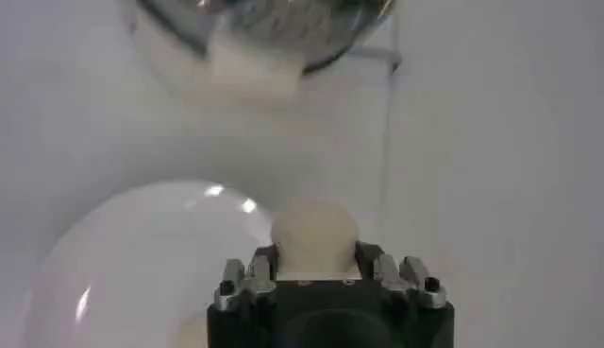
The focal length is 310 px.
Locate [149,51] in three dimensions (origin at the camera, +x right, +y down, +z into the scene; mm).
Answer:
(-197, -161, 388)

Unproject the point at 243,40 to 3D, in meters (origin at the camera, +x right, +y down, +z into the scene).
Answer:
(-0.049, -0.113, 0.252)

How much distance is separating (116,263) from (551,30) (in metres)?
0.585

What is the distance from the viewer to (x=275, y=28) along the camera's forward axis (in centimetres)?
25.8

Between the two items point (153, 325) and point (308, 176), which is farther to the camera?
point (308, 176)

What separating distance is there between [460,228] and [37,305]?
0.508 m

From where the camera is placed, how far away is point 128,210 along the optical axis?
14.45 inches

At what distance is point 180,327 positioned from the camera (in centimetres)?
39.1

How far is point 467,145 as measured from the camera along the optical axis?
0.426 m

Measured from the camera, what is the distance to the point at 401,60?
566mm

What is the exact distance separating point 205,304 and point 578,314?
0.410 m

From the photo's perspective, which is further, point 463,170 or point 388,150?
point 388,150

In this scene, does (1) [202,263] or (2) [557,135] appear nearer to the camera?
(2) [557,135]

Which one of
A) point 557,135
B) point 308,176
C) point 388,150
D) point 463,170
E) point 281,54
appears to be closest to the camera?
point 281,54

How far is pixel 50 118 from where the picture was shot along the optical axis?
0.354 m

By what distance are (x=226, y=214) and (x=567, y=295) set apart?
388mm

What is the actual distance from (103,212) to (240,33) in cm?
26.1

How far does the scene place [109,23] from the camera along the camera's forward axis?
389 millimetres

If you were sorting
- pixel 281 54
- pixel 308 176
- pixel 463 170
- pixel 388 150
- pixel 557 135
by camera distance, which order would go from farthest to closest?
pixel 388 150
pixel 308 176
pixel 463 170
pixel 557 135
pixel 281 54

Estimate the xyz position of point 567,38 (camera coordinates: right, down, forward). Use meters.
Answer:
(0.297, -0.157, 0.343)

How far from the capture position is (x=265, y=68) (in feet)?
0.861

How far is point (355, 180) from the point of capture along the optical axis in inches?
20.89

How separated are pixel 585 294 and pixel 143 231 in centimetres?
47.4
